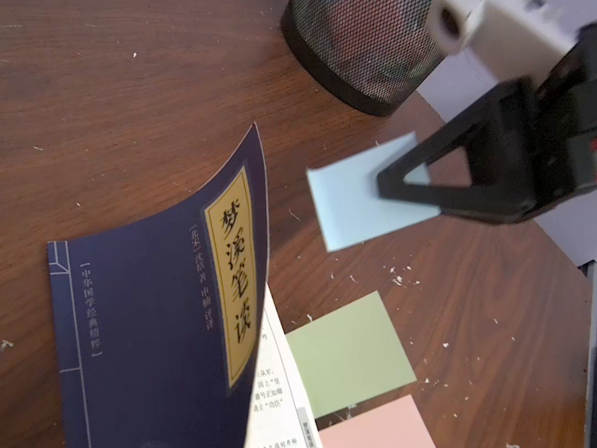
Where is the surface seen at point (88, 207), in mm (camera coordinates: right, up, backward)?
(-122, 9, -202)

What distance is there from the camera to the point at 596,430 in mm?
380

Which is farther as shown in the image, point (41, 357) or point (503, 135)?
point (503, 135)

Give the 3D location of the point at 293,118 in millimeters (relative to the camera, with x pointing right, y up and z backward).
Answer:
(-8, 92, -379)

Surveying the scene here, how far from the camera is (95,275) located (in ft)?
0.571

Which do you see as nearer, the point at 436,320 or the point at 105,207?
the point at 105,207

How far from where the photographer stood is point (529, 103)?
9.43 inches

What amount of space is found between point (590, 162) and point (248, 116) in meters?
0.233

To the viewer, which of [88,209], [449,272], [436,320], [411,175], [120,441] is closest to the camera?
[120,441]

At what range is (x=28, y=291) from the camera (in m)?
0.159

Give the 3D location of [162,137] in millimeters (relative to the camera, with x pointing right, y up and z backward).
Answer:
(-99, 57, -266)

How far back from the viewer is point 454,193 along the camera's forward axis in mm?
237

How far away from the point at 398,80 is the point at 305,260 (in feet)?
0.846

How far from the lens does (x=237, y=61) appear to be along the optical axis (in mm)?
377

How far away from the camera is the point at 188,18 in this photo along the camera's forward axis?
14.58 inches

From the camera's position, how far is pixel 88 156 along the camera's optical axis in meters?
0.221

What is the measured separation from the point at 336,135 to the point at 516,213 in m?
0.210

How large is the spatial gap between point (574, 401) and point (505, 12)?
0.342 metres

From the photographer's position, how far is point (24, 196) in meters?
0.183

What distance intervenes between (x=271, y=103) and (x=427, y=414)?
281mm

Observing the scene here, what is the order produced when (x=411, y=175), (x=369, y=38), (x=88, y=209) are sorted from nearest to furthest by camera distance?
(x=88, y=209) < (x=411, y=175) < (x=369, y=38)

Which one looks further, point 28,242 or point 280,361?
point 280,361

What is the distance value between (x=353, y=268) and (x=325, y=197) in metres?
0.075
